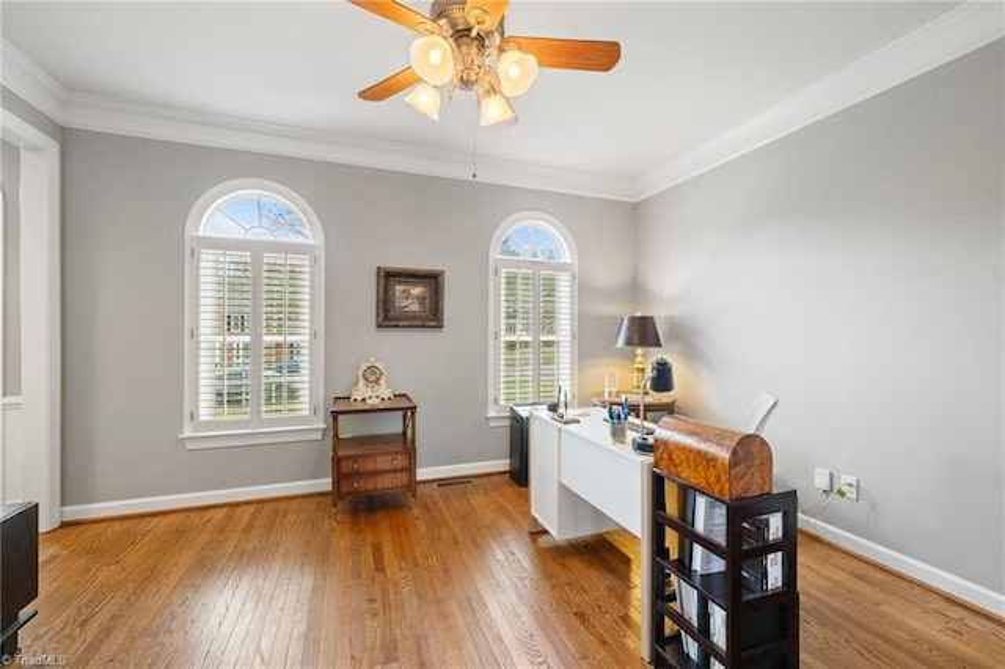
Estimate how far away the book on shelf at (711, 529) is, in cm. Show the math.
Edges: (710, 497), (708, 574)
True span ≈ 27.1 cm
Span in pixels = √((710 - 708)² + (574 - 497)²) = 77 px
Focal length ≈ 410 px
Depth = focal length × true span / span in pixels = 410 × 27.1 / 77 = 144.3 cm
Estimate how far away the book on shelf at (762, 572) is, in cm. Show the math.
Edges: (741, 572), (783, 572)
True span ≈ 14.4 cm
Span in pixels = 783 - 741 = 42 px
Depth = focal length × true span / span in pixels = 410 × 14.4 / 42 = 140.6 cm
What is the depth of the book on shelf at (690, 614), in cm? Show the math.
Edges: (686, 582), (690, 658)
True span ≈ 28.6 cm
Span in pixels = √((690 - 686)² + (658 - 582)²) = 76 px
Depth = focal length × true span / span in pixels = 410 × 28.6 / 76 = 154.3 cm
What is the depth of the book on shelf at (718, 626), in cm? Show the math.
Edges: (708, 602), (724, 650)
True span ≈ 17.4 cm
Span in pixels = √((724 - 708)² + (650 - 602)²) = 51 px
Depth = focal length × true span / span in pixels = 410 × 17.4 / 51 = 139.9 cm
